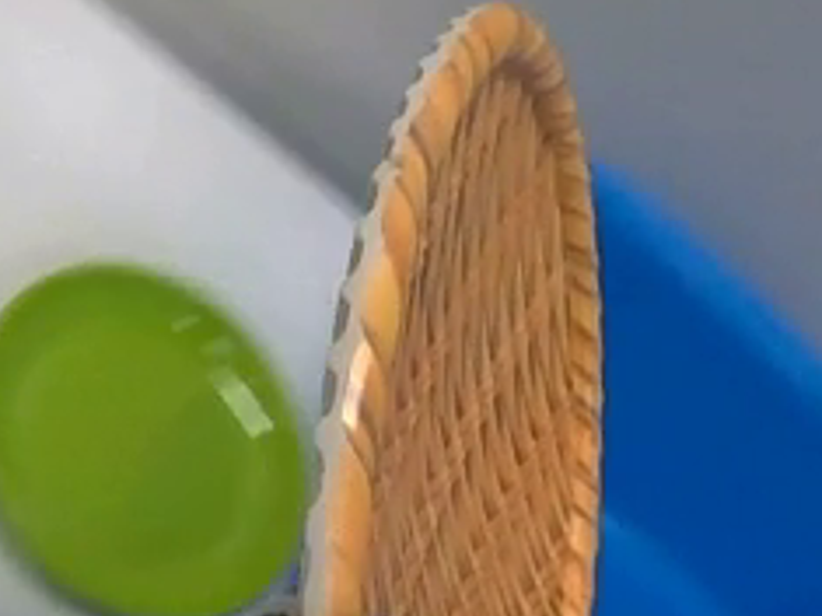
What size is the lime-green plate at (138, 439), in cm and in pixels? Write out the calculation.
True size ≈ 14.6 cm
Opposite edges: (32, 289), (242, 604)
Apparent size = √((242 - 32)² + (604 - 289)²) = 379 px
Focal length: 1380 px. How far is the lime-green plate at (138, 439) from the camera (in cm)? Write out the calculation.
Depth = focal length × true size / apparent size = 1380 × 14.6 / 379 = 53.2 cm
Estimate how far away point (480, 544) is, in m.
0.219
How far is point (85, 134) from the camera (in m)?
0.587
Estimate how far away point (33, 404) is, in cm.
52.3
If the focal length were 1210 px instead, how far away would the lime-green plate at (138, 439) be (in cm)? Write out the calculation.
Depth = focal length × true size / apparent size = 1210 × 14.6 / 379 = 46.6 cm
